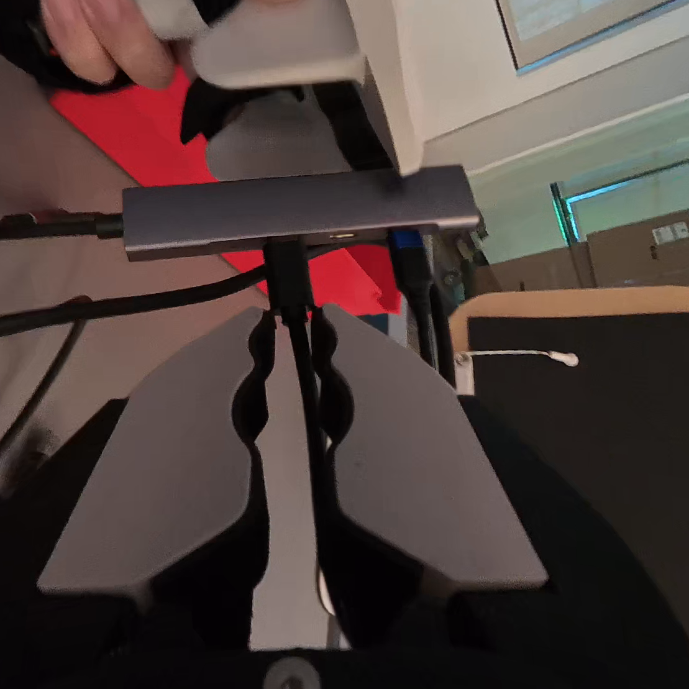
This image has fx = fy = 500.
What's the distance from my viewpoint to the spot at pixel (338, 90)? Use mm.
about 169 mm
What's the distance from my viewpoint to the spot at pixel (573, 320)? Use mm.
about 459 mm
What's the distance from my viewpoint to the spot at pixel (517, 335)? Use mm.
about 458 mm
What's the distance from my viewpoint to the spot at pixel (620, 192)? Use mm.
about 4262 mm
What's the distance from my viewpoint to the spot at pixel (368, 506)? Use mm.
about 75 mm
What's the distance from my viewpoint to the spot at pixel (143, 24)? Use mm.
about 158 mm
